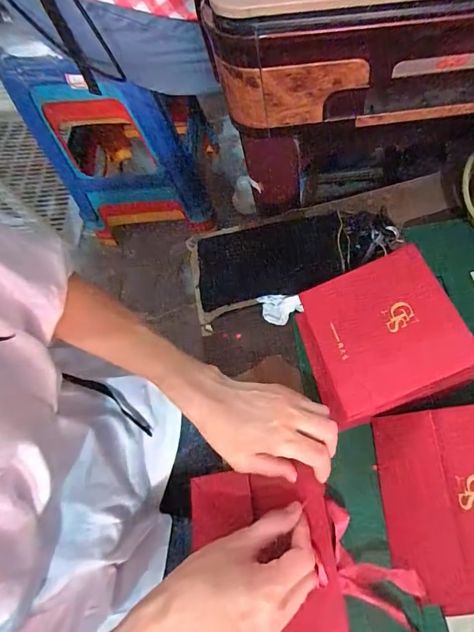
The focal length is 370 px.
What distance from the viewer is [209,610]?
309 millimetres

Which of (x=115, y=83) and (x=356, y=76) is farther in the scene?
(x=115, y=83)

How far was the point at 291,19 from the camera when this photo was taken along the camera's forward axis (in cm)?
28.3

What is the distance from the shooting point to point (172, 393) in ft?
1.185

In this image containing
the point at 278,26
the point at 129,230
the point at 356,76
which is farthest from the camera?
the point at 129,230

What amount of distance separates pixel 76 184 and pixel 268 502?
0.898 m

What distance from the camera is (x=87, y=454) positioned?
1.496 ft

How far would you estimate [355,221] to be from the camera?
1.529 ft

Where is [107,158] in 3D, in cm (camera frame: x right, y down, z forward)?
(-39.9, -51.8, 124.1)

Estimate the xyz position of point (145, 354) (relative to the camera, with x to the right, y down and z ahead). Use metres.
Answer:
(-0.081, 0.032, 0.378)

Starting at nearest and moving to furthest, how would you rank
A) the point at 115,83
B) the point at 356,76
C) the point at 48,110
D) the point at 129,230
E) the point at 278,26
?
the point at 278,26 < the point at 356,76 < the point at 115,83 < the point at 48,110 < the point at 129,230

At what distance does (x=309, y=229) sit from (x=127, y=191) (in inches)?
25.99

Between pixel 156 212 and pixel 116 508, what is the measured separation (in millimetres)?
743

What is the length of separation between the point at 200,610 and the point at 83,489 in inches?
7.49

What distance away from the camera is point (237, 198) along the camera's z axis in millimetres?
1036

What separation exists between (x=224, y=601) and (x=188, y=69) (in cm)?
74.3

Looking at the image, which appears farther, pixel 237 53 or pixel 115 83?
pixel 115 83

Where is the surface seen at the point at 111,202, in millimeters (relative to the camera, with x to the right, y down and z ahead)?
(-310, -305, 1011)

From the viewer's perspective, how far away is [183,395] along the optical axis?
0.358 metres

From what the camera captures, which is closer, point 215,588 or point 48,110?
point 215,588

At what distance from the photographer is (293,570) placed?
310 mm

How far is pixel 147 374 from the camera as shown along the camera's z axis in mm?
372

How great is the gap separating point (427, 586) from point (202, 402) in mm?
245
